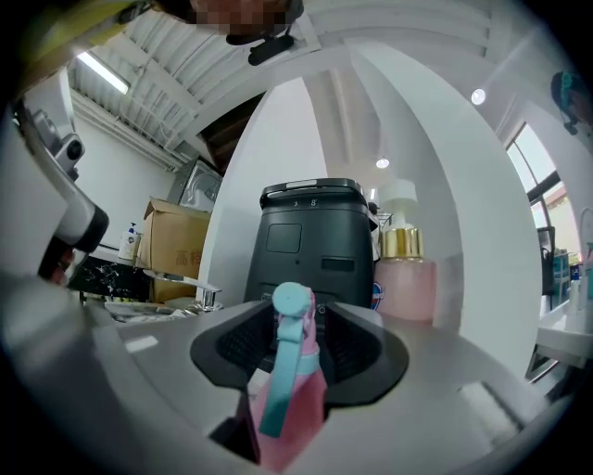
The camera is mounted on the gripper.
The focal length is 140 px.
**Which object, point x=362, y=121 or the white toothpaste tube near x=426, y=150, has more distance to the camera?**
can't see any white toothpaste tube

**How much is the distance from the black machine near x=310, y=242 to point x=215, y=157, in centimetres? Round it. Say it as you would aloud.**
two hundred thirty-five centimetres

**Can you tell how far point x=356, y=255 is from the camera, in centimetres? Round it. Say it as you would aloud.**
forty-seven centimetres

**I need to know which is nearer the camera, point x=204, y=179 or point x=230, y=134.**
point x=204, y=179

